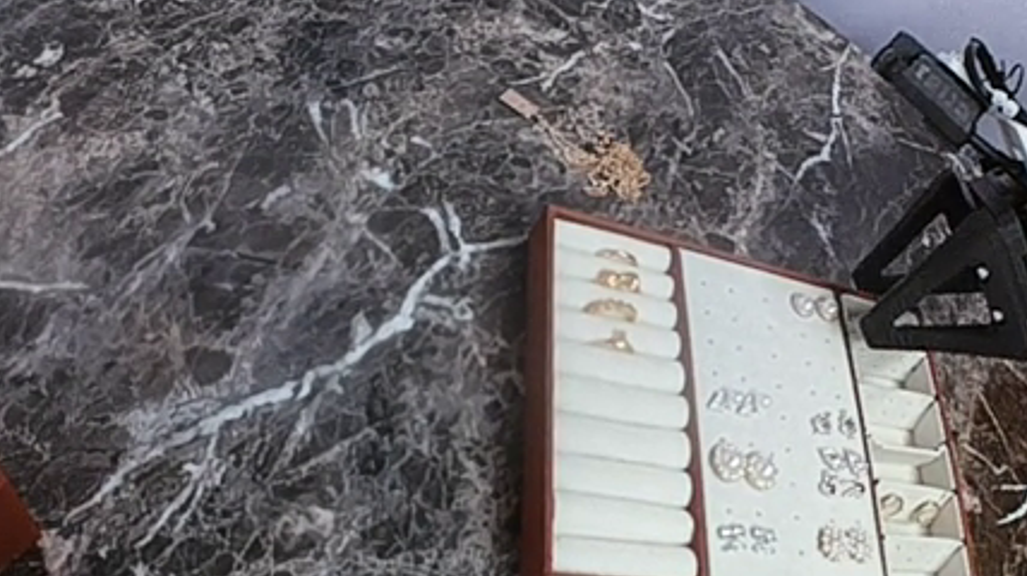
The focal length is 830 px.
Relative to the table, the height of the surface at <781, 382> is 2.2 cm.
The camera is 26.8 cm above the table.
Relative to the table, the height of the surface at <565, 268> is 2.1 cm.
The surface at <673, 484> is 2.2 cm above the table.
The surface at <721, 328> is 2.2 cm above the table.
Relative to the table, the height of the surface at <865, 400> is 2.2 cm.
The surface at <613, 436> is 2.2 cm above the table.
